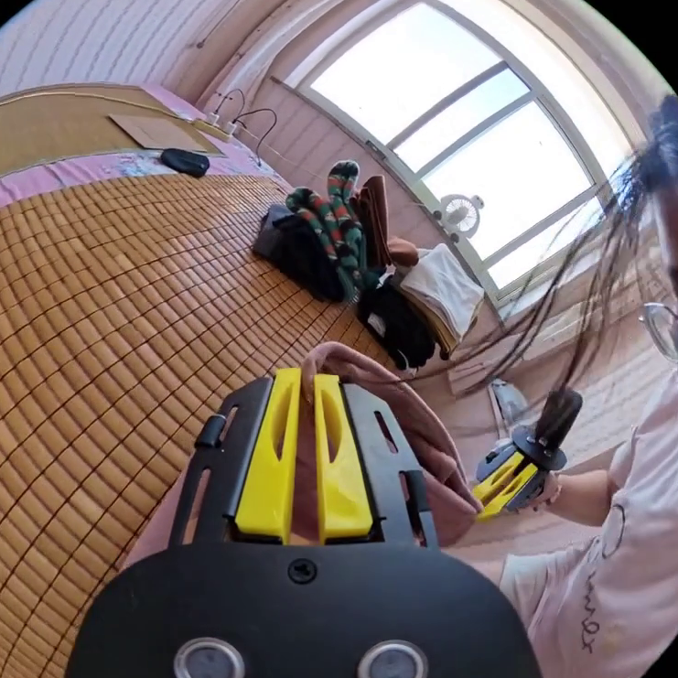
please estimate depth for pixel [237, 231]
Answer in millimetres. 577
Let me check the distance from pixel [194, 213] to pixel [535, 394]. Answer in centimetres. 190.5
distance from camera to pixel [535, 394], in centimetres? 135.2
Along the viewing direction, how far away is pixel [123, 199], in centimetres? 36.6
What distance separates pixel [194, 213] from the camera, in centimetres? 50.1
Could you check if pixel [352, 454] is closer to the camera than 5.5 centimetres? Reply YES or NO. NO
